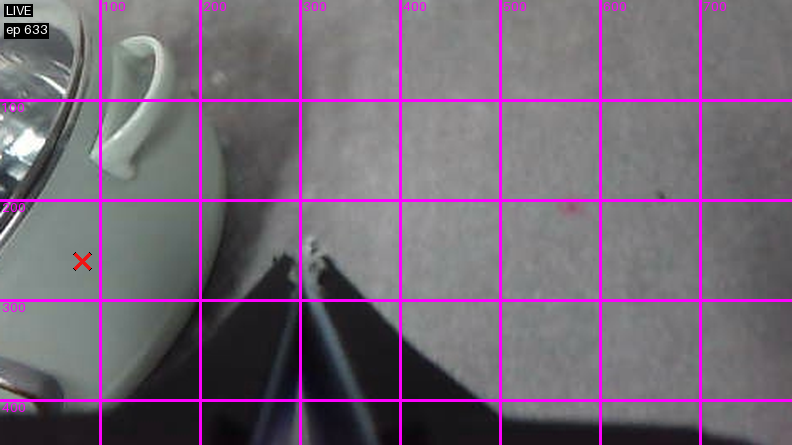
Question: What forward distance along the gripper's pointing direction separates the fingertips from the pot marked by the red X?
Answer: Roughly 183 mm

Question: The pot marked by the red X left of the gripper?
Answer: Yes

